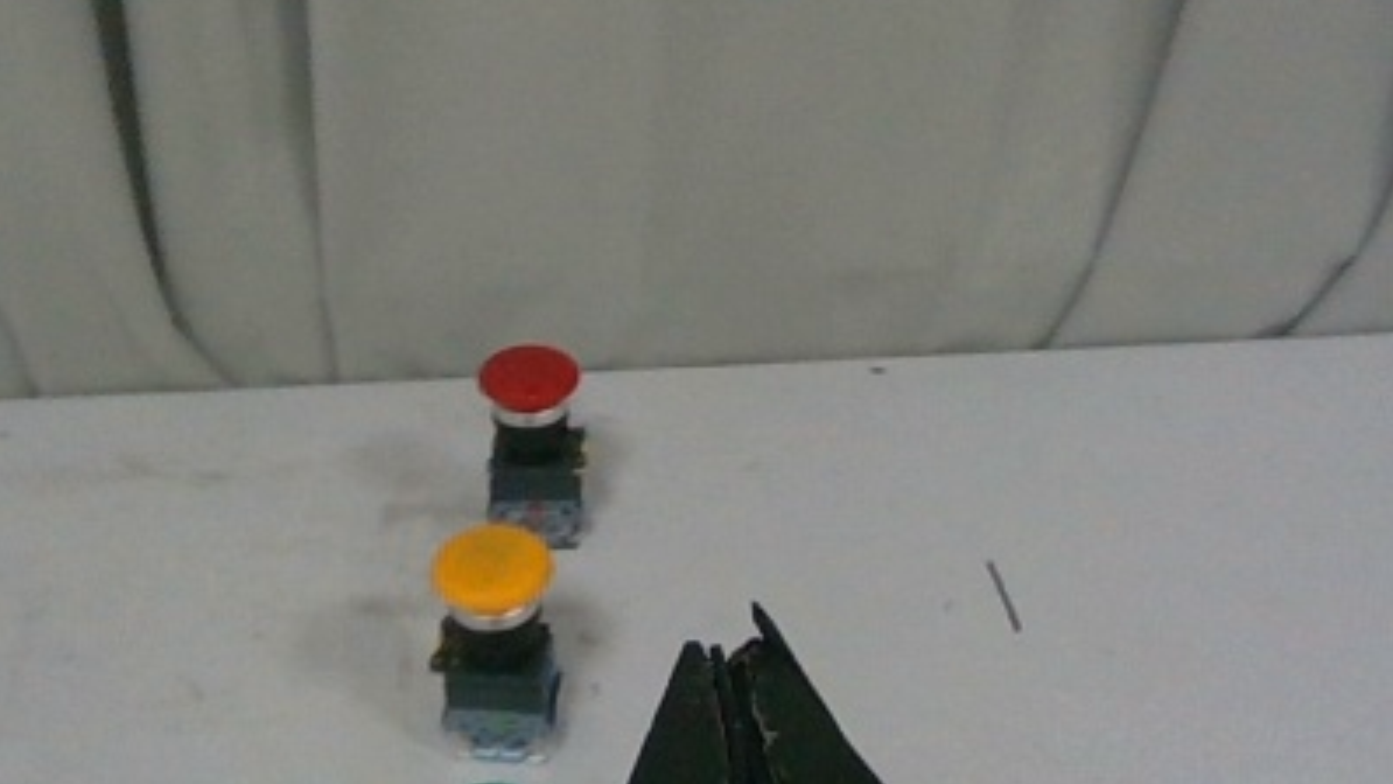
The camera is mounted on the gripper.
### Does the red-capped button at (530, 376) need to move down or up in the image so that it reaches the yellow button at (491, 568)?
Down.

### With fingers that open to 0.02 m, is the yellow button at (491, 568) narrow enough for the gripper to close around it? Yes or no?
No.

